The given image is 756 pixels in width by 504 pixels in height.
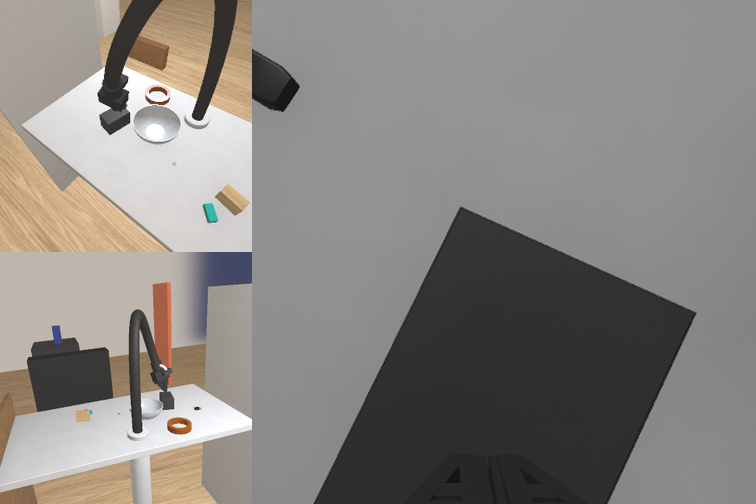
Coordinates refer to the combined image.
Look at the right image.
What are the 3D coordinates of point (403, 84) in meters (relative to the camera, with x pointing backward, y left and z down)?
(-0.193, 0.039, -0.065)

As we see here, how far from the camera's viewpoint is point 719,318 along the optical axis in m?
0.176

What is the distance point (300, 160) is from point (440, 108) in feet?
0.193

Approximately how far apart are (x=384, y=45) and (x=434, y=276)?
12.0cm

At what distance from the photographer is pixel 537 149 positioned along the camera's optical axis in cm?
18.7

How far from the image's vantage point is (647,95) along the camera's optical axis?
0.188m

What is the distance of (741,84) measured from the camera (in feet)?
0.612

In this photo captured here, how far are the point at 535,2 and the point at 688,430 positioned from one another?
0.160 m

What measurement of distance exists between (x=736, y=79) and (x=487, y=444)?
0.150 metres

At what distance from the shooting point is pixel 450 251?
121 millimetres

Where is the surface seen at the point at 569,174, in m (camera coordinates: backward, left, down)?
(-0.185, -0.022, -0.028)

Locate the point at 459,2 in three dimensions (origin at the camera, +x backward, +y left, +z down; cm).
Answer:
(-19.7, 1.8, -9.8)

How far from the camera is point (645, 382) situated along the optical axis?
0.115 meters

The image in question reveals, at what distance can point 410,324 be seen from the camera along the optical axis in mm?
119

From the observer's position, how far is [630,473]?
17.0 centimetres

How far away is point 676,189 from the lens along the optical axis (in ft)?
0.598
